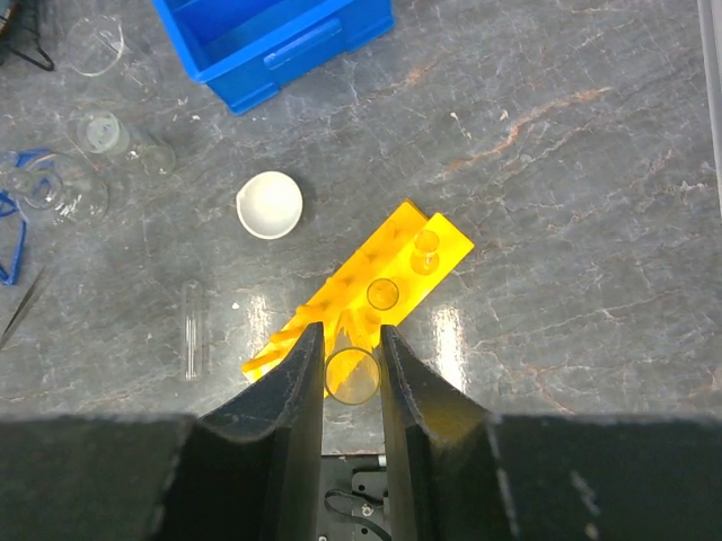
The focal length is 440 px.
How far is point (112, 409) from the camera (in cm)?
45.5
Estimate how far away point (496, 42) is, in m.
0.430
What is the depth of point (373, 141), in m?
0.439
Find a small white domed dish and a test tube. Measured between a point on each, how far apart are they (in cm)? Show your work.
Small white domed dish: pixel (269, 203), depth ≈ 43.3 cm
Test tube: pixel (194, 321), depth ≈ 45.0 cm
Gap across the image ≈ 14.3 cm
Depth gap = 45.0 − 43.3 = 1.7 cm
Distance = √(gap across the image² + depth gap²) = √(14.3² + 1.7²) = 14.4 cm
